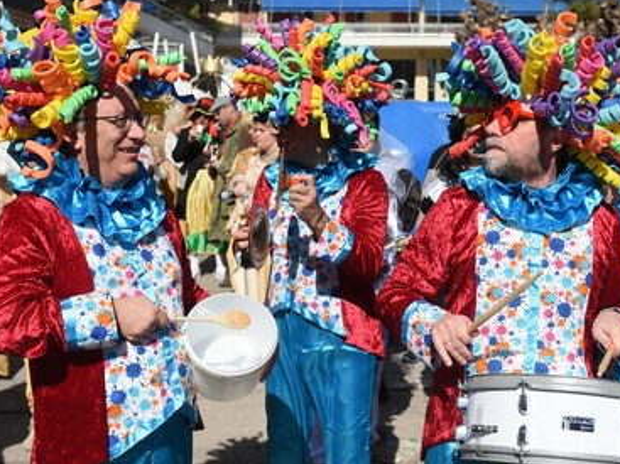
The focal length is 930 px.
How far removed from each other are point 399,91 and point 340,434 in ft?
7.79

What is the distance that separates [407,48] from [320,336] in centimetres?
5097

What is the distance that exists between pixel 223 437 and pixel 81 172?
3.10m

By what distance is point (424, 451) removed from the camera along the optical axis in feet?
9.83

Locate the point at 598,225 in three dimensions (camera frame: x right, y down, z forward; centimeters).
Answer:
(92, -2, 292)

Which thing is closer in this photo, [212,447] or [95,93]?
[95,93]

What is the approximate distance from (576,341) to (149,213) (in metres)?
1.39

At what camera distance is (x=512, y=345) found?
110 inches

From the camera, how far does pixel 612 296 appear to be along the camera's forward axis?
9.66ft

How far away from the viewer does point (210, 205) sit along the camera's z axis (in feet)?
30.9

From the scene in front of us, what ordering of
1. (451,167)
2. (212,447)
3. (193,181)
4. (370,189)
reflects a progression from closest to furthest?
(370,189), (451,167), (212,447), (193,181)

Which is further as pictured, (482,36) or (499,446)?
(482,36)

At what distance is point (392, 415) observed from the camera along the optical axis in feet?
20.0

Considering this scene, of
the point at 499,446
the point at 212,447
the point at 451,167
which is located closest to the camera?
the point at 499,446

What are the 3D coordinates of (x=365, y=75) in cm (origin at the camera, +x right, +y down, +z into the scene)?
(24, -67, 399)

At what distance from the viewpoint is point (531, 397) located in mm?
2424

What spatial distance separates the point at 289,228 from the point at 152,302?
1.15 m

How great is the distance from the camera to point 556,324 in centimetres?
281

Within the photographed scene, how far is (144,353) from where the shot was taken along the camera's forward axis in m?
2.87

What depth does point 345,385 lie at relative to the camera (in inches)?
148

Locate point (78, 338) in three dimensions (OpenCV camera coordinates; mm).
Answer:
(-657, 303, 2690)

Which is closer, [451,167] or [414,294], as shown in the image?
[414,294]

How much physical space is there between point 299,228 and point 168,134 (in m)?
7.21
